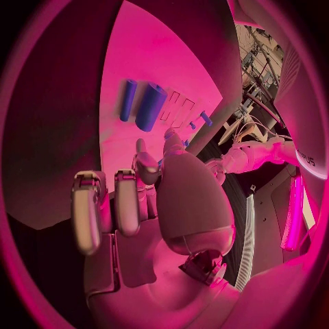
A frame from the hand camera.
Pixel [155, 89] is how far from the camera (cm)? Depth: 11.3 centimeters.
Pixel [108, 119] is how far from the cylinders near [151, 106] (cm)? The distance is about 6.8 centimeters.
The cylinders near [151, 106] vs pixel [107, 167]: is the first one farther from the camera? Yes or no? no
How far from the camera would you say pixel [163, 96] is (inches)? Roughly 4.7 inches from the viewpoint.
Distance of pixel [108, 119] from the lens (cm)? That's 12.3 centimeters.
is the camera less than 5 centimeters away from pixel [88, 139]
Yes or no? no
